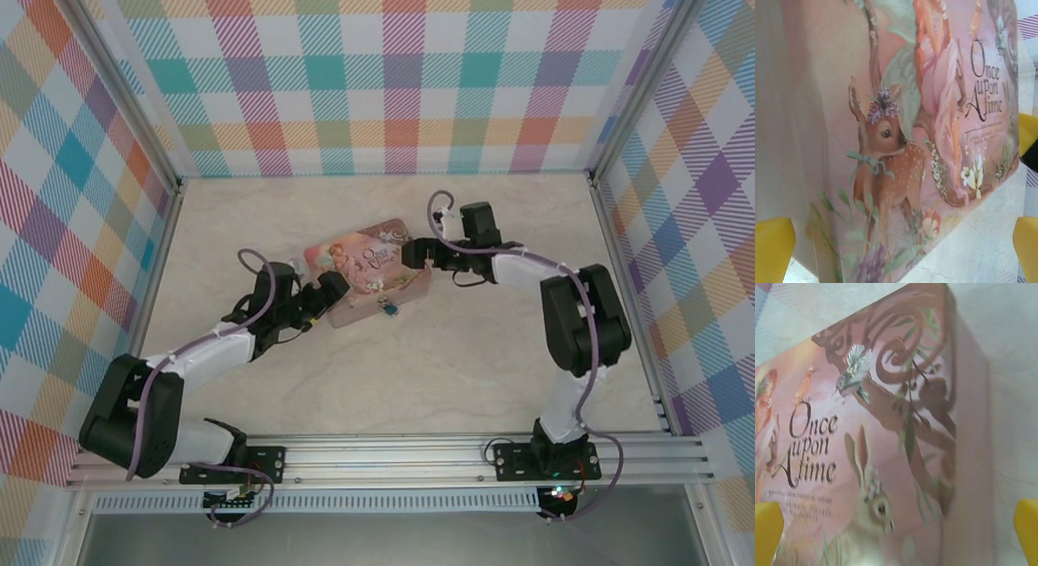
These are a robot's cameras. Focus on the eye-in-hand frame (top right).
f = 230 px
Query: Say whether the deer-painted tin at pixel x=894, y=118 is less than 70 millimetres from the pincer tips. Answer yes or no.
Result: yes
